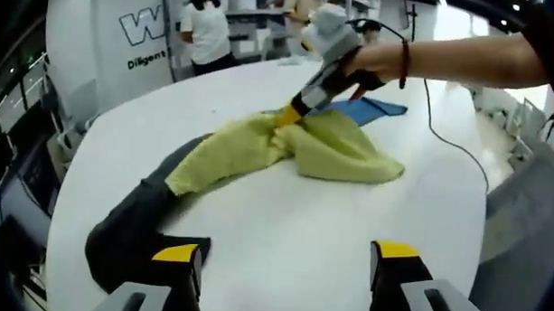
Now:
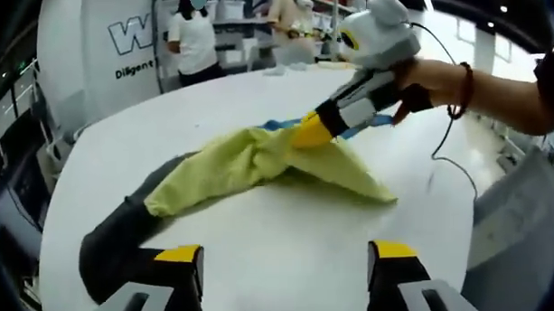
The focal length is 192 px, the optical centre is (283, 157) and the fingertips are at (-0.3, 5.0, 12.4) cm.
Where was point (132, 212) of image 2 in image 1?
[149, 193]
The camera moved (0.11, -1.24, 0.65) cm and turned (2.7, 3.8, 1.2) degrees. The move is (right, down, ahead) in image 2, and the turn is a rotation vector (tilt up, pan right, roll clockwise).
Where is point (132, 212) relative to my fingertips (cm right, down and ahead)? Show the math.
Same point in image 1: (149, 193)
Lens distortion: too large to triangulate
Estimated depth ~ 19.9 cm
Right of the camera ~ -21.2 cm
Down from the camera ~ 7.8 cm
From the fingertips = (right, down, depth) - fingertips = (-21.2, 7.8, 19.9) - (-0.3, 5.0, 12.4) = (-20.9, 2.8, 7.5) cm
Would closing now pinch that exact spot? no
